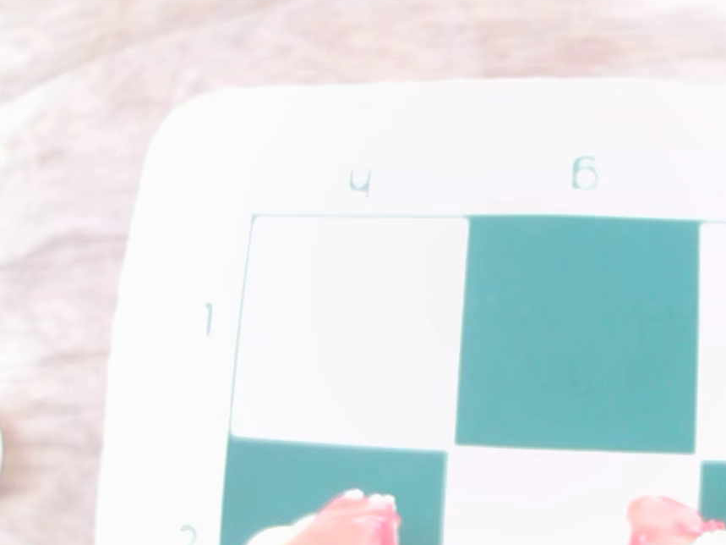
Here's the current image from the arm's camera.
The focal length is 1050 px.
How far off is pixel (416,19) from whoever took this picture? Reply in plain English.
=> Seen from the camera, pixel (416,19) lies at a depth of 7.2 inches.
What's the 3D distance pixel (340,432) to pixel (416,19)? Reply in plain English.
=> The segment joining pixel (340,432) and pixel (416,19) has a length of 2.9 inches.
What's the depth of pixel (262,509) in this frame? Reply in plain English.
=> The distance from the camera to pixel (262,509) is 6.5 inches.
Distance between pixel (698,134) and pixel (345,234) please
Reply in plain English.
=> Going straight from pixel (698,134) to pixel (345,234) covers 2.4 inches.
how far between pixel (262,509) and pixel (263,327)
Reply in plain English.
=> The estimated distance from pixel (263,327) to pixel (262,509) is 1.2 inches.
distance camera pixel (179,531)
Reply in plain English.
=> The camera sees pixel (179,531) at a depth of 6.6 inches.
